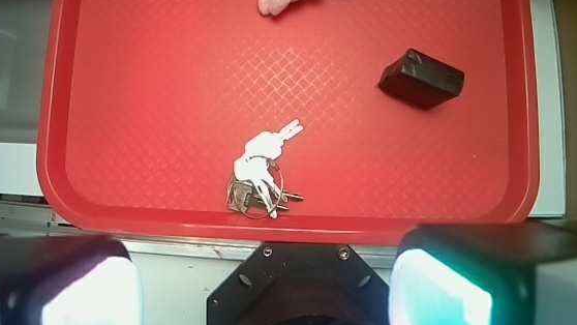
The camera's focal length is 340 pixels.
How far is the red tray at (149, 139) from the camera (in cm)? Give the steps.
Actual span ≈ 45.6 cm
Edges: (47, 56), (534, 70)
Span in pixels = √((534 − 47)² + (70 − 56)²) = 487 px
Distance = focal length × actual span ÷ span in pixels = 340 × 45.6 ÷ 487 = 31.8 cm
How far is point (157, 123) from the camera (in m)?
0.313
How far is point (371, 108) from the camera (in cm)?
31.4
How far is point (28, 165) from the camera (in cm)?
32.2
